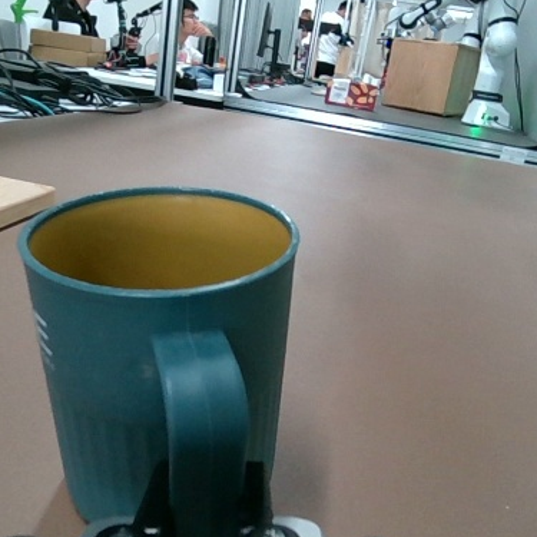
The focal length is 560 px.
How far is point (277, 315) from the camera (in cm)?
16.2
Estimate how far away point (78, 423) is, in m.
0.158
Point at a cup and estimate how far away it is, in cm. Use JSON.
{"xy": [131, 307], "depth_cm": 13.7}
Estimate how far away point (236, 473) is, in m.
0.130
